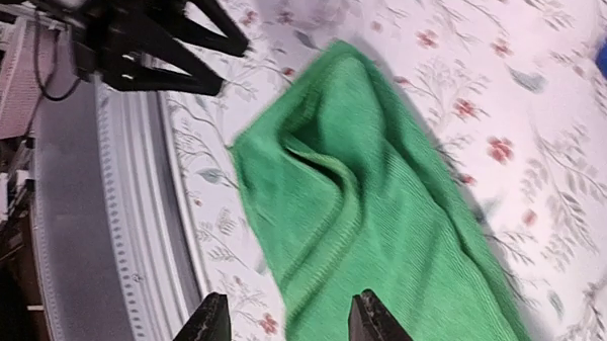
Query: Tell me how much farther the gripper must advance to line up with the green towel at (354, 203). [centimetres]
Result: 12.2 centimetres.
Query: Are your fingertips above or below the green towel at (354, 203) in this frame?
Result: Below.
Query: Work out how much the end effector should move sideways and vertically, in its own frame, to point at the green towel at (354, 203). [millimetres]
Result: 46 millimetres right, 54 millimetres down.
